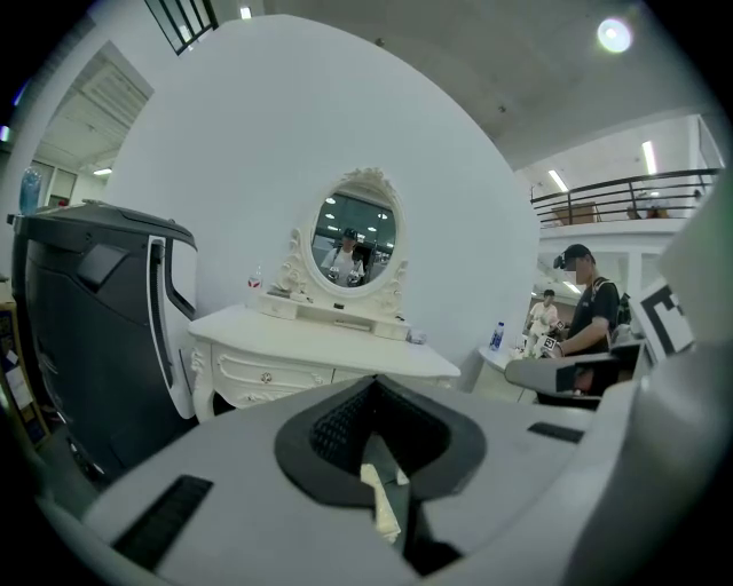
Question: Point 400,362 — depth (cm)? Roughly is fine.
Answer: 61 centimetres

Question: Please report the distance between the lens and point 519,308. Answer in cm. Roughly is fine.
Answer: 125 centimetres

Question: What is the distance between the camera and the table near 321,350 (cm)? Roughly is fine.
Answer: 55 centimetres

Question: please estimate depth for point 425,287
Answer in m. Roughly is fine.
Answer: 0.98 metres

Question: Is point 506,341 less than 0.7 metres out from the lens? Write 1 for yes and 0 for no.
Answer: 0

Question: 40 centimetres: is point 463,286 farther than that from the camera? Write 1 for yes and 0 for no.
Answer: 1

